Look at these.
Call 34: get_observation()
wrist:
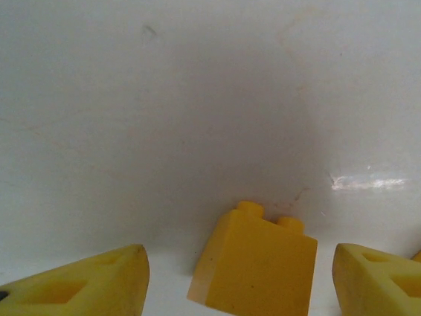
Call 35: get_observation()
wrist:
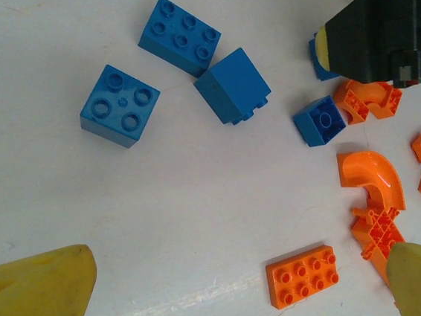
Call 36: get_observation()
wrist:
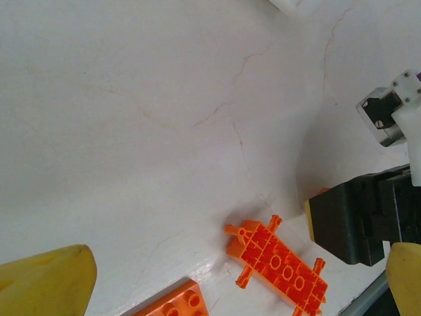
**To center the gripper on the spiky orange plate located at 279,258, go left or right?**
right

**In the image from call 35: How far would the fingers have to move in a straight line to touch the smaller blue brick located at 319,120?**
173 mm

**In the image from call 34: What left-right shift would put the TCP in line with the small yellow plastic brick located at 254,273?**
right: 4 mm

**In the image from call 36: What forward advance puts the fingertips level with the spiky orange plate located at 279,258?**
100 mm

